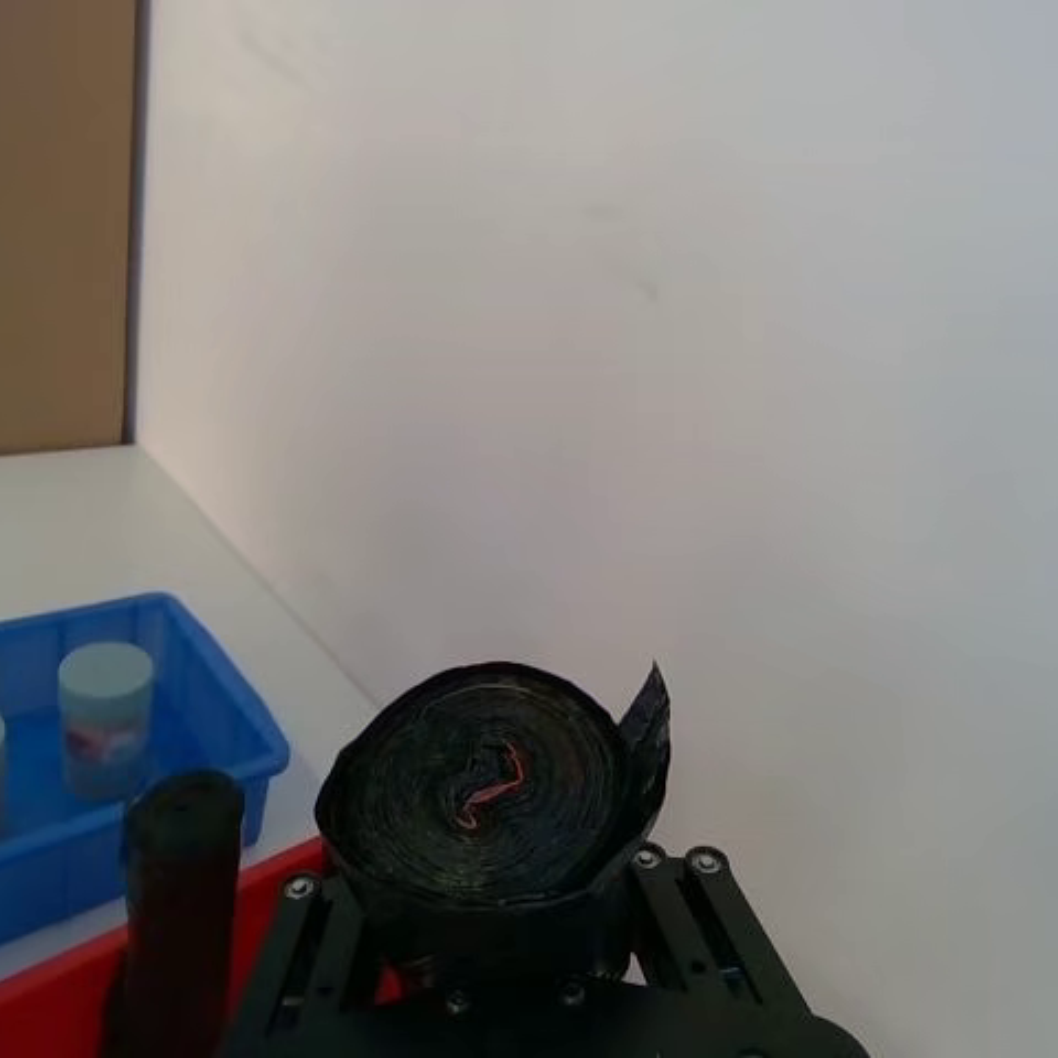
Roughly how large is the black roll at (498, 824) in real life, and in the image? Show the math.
Real size ~ 4.6 cm
Endpoints: (318, 824), (651, 824)
Apparent size = 651 - 318 = 333 px
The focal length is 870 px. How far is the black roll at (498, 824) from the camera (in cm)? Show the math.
Distance = focal length * real size / apparent size = 870 * 4.6 / 333 = 12.0 cm
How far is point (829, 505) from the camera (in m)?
0.35
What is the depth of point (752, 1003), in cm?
11.4
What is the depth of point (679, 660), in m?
0.42
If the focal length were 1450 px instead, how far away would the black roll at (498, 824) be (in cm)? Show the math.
Distance = focal length * real size / apparent size = 1450 * 4.6 / 333 = 20.0 cm
